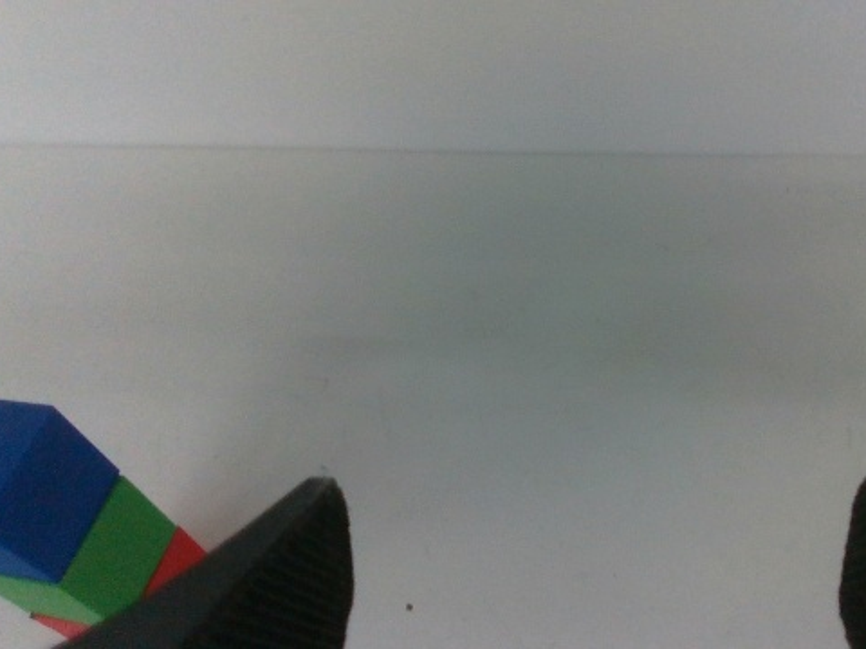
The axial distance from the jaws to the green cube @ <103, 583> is 0.179 metres.
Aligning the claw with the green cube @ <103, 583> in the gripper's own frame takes 0.192 metres left and 0.145 metres down.
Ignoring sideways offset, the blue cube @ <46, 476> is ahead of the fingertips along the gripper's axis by 0.169 metres.
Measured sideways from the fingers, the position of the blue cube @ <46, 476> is 0.199 metres left.
